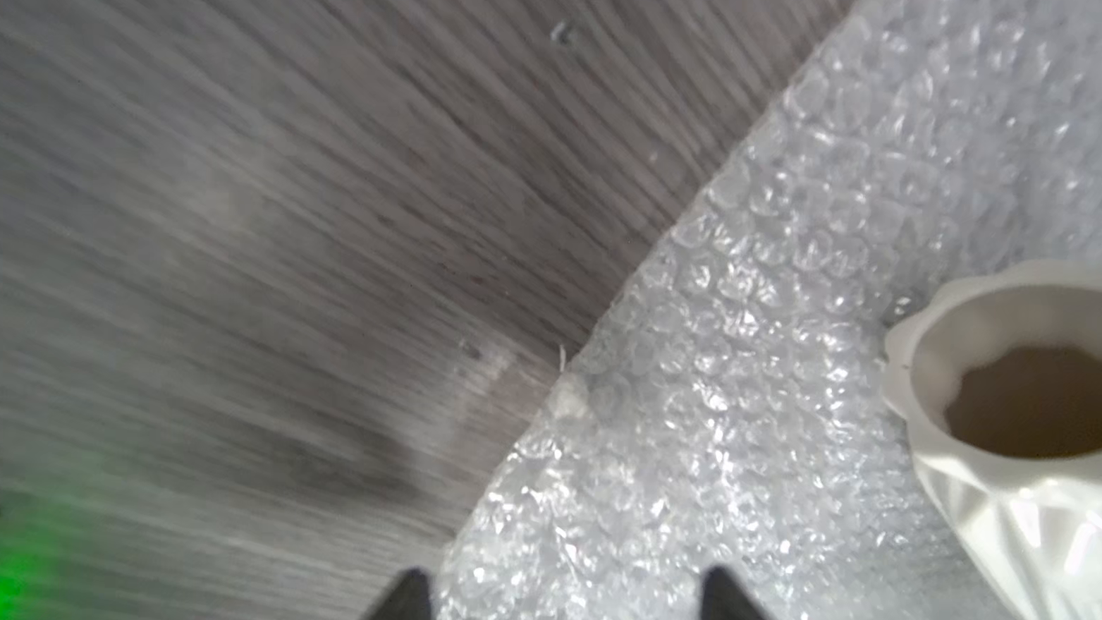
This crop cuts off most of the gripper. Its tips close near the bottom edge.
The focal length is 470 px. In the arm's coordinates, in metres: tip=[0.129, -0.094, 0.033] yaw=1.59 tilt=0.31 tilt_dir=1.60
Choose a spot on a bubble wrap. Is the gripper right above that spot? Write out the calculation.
Bubble wrap: pixel (998, 123)
Going straight down, the gripper lands at: (520, 511)
Error right in the picture ≈ 0.113 m
Error up in the picture ≈ 0.079 m
Picture right, in the arm's axes = (cos(yaw), sin(yaw)) = (cos(1.59), sin(1.59)) = (-0.019, 1.000)
Picture up, in the arm's axes = (-sin(yaw), cos(yaw)) = (-1.000, -0.019)
Move = error right × picture right + error up × picture up = 0.113 × (-0.019, 1.000) + 0.079 × (-1.000, -0.019) = (-0.081, 0.111) m
New position = tip + move = (0.129, -0.094) + (-0.081, 0.111) = (0.048, 0.017) m
Distance to move = √((-0.081)² + 0.111²) = 0.137 m
Lined up (within 0.02 m)? 0.137 ≥ 0.02, so no
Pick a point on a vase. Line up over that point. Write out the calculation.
Vase: pixel (1054, 372)
Going straight down, the gripper lands at: (520, 511)
Error right in the picture ≈ 0.127 m
Error up in the picture ≈ 0.029 m
Picture right, in the arm's axes = (cos(yaw), sin(yaw)) = (cos(1.59), sin(1.59)) = (-0.019, 1.000)
Picture up, in the arm's axes = (-sin(yaw), cos(yaw)) = (-1.000, -0.019)
Move = error right × picture right + error up × picture up = 0.127 × (-0.019, 1.000) + 0.029 × (-1.000, -0.019) = (-0.031, 0.126) m
New position = tip + move = (0.129, -0.094) + (-0.031, 0.126) = (0.098, 0.032) m
Distance to move = √((-0.031)² + 0.126²) = 0.130 m
Lined up before moving (within 0.02 m)? 0.130 ≥ 0.02, so no
